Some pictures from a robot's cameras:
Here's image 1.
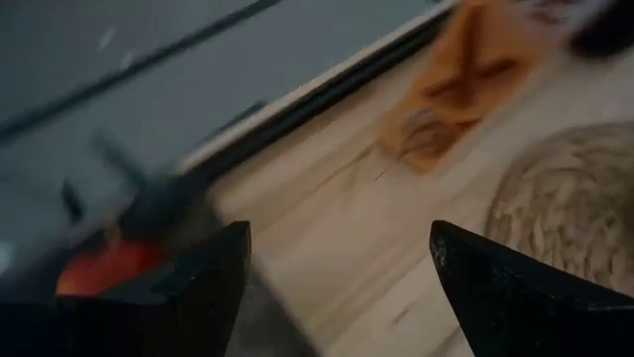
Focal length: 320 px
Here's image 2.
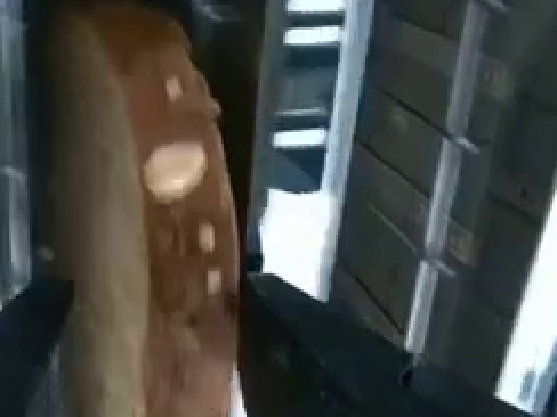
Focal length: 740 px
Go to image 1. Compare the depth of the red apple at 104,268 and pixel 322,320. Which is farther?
Pixel 322,320 is the more distant one.
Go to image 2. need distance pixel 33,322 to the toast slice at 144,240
approx 2.0cm
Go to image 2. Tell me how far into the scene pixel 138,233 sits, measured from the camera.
9.8cm.
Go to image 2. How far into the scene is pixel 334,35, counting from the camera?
About 10.7cm from the camera.
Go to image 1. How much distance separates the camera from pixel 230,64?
132.8cm from the camera.
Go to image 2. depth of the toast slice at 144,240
Maybe 9.7cm.
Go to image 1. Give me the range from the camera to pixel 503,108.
Close to 36.2cm.
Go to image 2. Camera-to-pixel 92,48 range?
Somewhere near 10.0cm.
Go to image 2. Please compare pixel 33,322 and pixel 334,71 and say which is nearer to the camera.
Pixel 33,322 is closer to the camera.
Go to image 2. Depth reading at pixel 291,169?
It's 11.3cm away.
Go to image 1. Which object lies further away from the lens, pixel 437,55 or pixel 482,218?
Pixel 482,218, I'd say.
